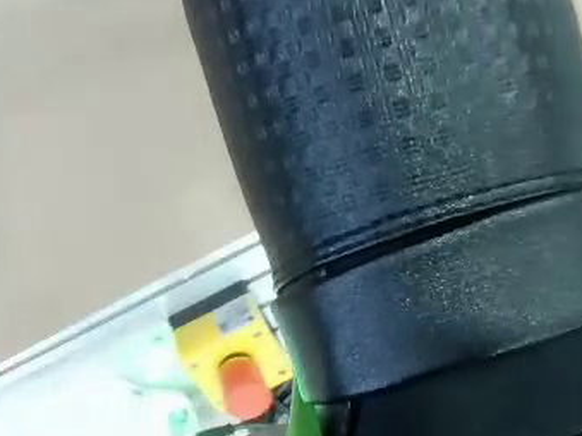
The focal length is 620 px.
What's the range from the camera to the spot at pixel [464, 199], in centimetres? around 8.8 centimetres
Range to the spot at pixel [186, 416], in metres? around 0.539 metres
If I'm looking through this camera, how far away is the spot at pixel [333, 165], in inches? around 3.7 inches
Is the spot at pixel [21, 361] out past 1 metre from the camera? no
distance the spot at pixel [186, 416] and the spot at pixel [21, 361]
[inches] around 6.1 inches
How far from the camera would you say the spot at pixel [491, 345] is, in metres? around 0.087 metres
